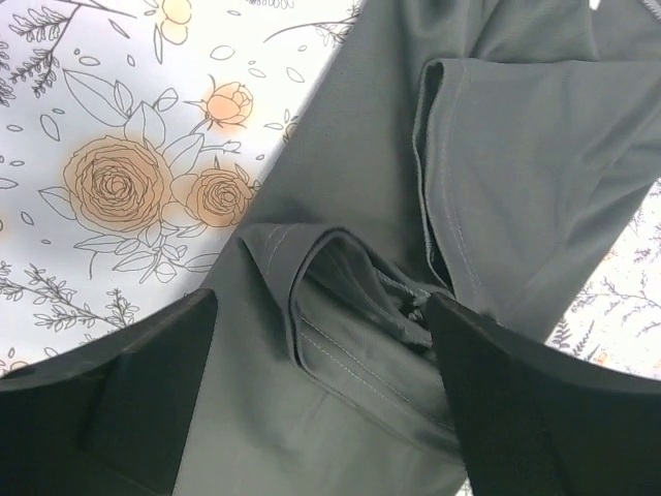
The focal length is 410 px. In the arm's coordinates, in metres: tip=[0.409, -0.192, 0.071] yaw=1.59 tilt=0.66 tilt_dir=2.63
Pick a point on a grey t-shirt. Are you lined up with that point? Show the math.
Grey t-shirt: at (341, 341)
Going straight down, the gripper lands at: (279, 255)
Offset right in the picture ≈ 0.026 m
Offset up in the picture ≈ -0.043 m
Picture right, in the arm's axes = (cos(yaw), sin(yaw)) = (cos(1.59), sin(1.59)) = (-0.019, 1.000)
Picture up, in the arm's axes = (-sin(yaw), cos(yaw)) = (-1.000, -0.019)
Move = offset right × picture right + offset up × picture up = 0.026 × (-0.019, 1.000) + (-0.043) × (-1.000, -0.019) = (0.043, 0.027) m
Goal = tip + move = (0.409, -0.192) + (0.043, 0.027) = (0.452, -0.165) m
Distance to move = √(0.043² + 0.027²) = 0.051 m
Lined up (within 0.02 m)? 0.051 ≥ 0.02, so no
